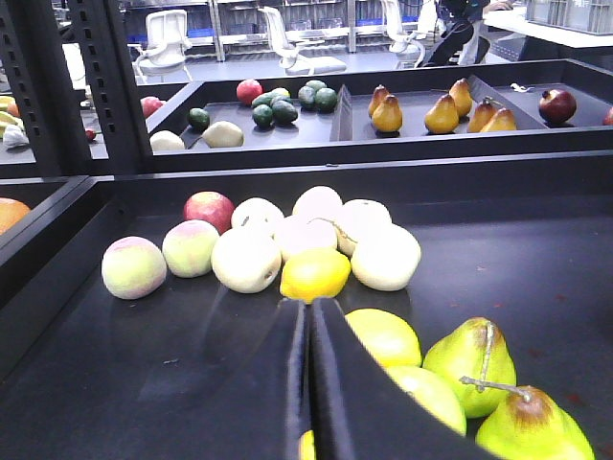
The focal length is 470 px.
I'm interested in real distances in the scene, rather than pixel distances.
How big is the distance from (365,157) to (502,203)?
0.25 meters

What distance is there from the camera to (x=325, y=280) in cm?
54.6

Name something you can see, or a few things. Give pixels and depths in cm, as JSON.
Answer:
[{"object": "peach", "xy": [190, 247], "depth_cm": 61.8}, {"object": "lemon", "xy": [314, 273], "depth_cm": 54.4}]

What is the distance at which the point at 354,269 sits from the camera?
1.884 feet

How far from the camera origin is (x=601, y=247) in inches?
25.24

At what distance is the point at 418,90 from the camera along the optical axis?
1531 mm

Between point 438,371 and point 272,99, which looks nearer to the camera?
point 438,371

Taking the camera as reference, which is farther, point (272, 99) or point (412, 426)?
point (272, 99)

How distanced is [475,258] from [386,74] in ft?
3.33

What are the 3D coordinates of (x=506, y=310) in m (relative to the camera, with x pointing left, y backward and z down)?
(-0.230, -0.540, 0.106)

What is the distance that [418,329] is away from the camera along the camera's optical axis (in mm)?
520

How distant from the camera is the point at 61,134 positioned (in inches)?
33.06

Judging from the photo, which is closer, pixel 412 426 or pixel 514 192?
pixel 412 426

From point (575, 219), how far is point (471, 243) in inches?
6.91

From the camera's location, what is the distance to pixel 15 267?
23.22 inches

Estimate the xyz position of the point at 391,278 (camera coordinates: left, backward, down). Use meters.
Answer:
(-0.102, -0.552, 0.072)

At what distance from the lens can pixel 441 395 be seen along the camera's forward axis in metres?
0.35

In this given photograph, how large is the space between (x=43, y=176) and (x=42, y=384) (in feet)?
1.58
